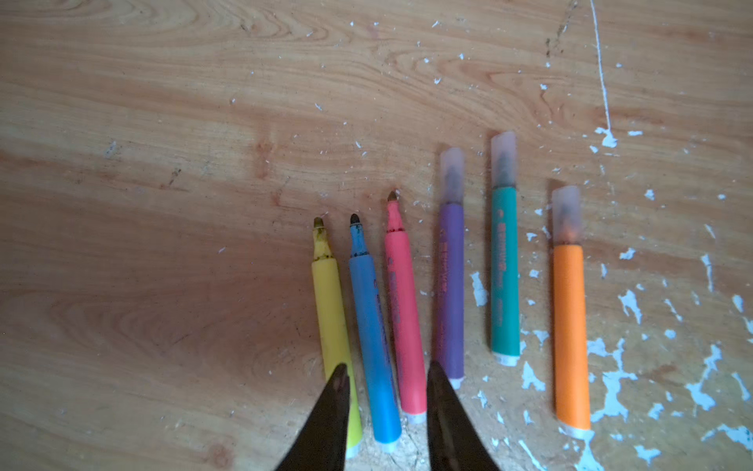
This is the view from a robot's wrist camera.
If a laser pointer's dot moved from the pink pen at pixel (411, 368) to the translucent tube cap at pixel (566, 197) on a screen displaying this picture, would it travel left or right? Right.
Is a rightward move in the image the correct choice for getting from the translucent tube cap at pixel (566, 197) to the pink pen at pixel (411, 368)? No.
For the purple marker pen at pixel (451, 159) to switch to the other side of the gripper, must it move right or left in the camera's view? Left.
